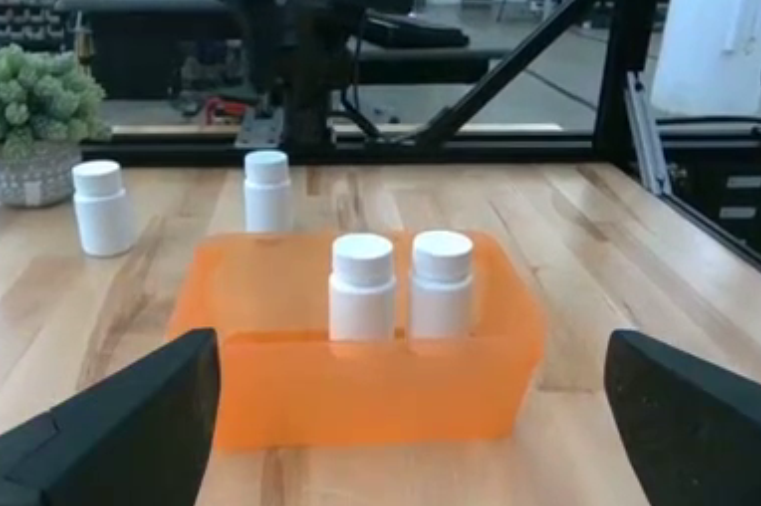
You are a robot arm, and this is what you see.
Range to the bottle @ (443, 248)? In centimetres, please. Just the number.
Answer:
38.4
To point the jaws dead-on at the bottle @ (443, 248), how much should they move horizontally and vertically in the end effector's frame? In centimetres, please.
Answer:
3.9 to the right, 7.7 down
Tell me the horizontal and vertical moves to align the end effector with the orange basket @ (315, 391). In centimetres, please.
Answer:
3.2 to the left, 12.7 down
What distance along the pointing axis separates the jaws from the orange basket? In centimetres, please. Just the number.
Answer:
18.7
